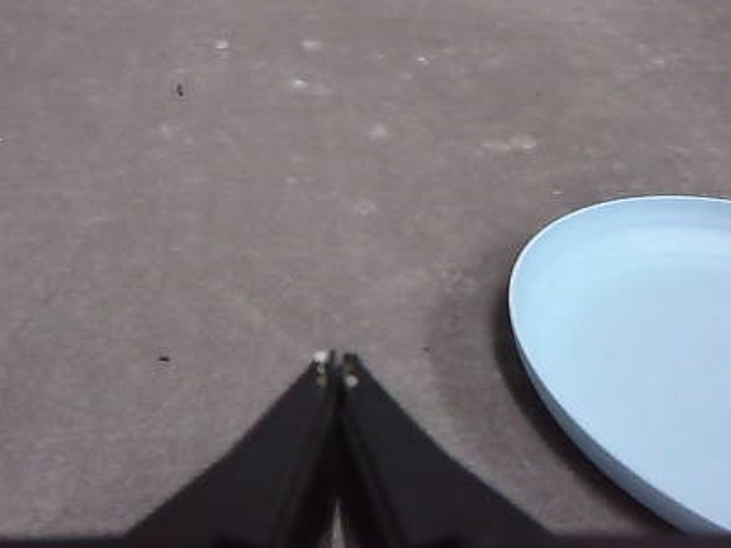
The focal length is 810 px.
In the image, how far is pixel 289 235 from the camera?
37.1 centimetres

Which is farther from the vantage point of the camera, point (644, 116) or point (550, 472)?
point (644, 116)

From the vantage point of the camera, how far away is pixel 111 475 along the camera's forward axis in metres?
0.254

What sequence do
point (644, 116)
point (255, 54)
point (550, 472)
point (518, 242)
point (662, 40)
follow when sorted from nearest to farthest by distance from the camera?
point (550, 472) < point (518, 242) < point (644, 116) < point (255, 54) < point (662, 40)

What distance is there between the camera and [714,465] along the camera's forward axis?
0.278m

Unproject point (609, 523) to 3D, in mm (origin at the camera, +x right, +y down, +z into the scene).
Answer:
(75, 77, 259)

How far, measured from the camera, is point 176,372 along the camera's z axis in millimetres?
293

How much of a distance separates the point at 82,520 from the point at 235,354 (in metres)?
0.083

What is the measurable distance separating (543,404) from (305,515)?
21.5cm

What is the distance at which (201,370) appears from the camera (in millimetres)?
295

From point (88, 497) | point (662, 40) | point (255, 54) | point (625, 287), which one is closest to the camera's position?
point (88, 497)

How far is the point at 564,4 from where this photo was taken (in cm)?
70.0

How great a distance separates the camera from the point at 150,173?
0.406 meters

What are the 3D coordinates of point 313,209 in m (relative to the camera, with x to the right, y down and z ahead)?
(-0.025, -0.032, 0.393)

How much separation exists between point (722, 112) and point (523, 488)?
36.5cm

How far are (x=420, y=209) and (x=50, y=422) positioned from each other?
8.05 inches

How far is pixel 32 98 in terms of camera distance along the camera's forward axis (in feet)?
1.526

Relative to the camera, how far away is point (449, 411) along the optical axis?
0.291 metres

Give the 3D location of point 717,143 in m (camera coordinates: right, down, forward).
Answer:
(0.212, -0.080, 0.494)

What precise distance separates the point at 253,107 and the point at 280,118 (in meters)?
0.021

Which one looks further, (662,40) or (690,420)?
(662,40)

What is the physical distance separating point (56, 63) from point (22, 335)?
0.896ft

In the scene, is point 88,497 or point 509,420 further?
point 509,420
